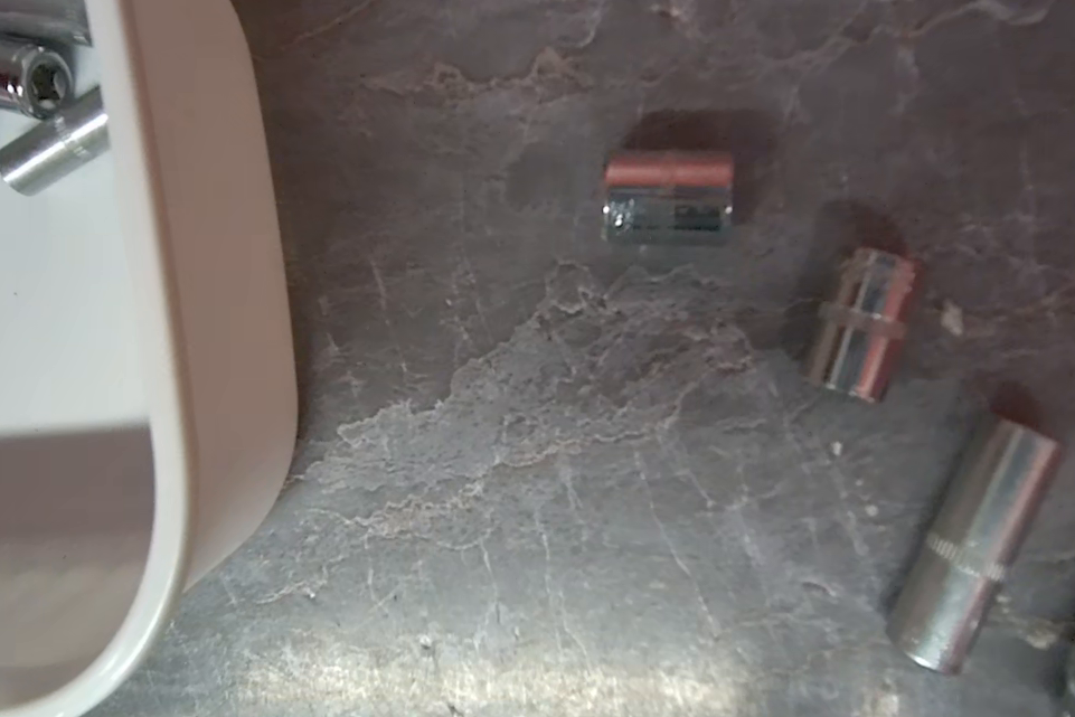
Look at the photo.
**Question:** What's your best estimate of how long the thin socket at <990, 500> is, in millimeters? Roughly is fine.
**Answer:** Approximately 47 mm

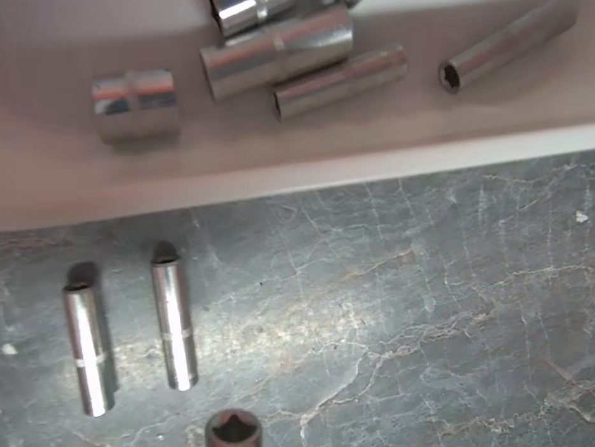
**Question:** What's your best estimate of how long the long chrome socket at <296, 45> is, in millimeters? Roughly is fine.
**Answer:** Approximately 47 mm

